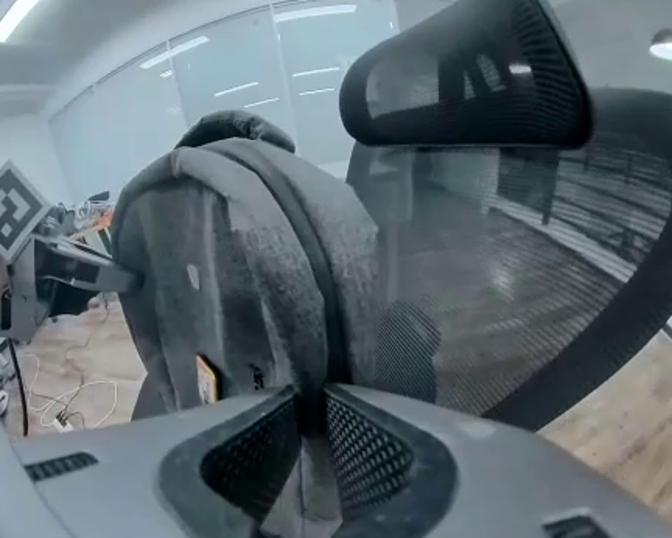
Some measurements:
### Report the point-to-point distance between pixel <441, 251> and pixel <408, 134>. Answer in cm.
16.7

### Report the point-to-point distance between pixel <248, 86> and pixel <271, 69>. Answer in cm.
27.4

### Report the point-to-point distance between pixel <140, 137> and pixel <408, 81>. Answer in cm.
302.1

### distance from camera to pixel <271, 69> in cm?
178.0

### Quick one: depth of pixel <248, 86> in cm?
183.4

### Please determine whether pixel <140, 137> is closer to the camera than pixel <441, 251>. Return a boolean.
False

